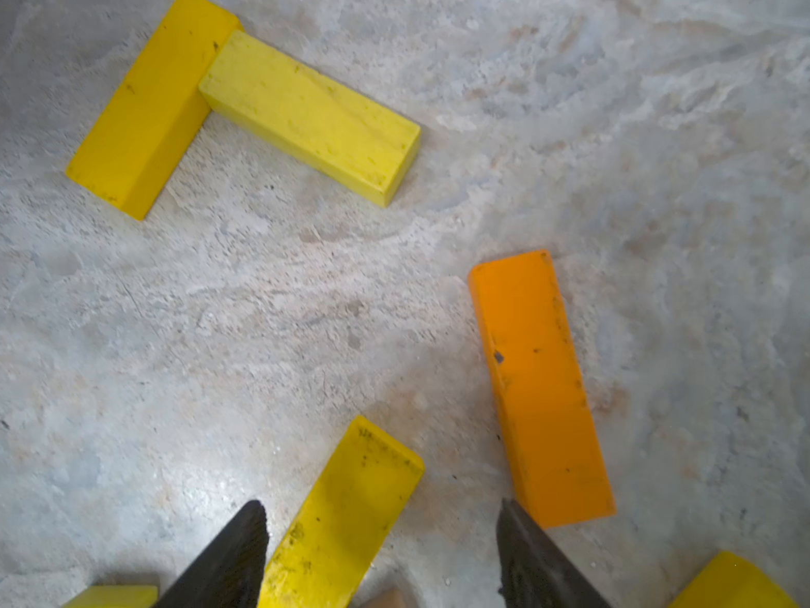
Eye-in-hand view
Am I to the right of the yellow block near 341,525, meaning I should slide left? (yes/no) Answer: yes
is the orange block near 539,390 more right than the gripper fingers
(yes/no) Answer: yes
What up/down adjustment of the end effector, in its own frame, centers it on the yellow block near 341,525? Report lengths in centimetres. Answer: The up/down move of the end effector in its own frame that lines it up with the yellow block near 341,525 is 2.7 cm down.
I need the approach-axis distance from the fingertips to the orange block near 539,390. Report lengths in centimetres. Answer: The forward distance from the fingertips along the gripper's pointing direction to the orange block near 539,390 is 3.6 cm.
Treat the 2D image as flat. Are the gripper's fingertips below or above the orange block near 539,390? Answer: The gripper's fingertips appear below the orange block near 539,390 in the 2D image.
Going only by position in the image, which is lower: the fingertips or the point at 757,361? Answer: The fingertips are lower in the image.
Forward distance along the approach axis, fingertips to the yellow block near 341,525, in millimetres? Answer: The approach depth from the fingertips to the yellow block near 341,525 is about 15 mm.
